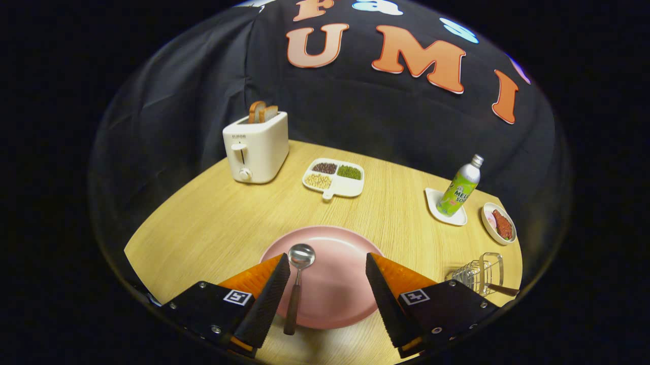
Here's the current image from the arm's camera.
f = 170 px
From the camera's viewpoint, the farther of the spoon near <298, 274> and the white toaster near <256, 147> is the white toaster.
From the camera's viewpoint, the farther of the pink plate near <335, 253> and the green bottle near <459, 187> is the green bottle.
From the camera's viewpoint, the farther of the point at <313, 236> and the point at <353, 295> is the point at <313, 236>.
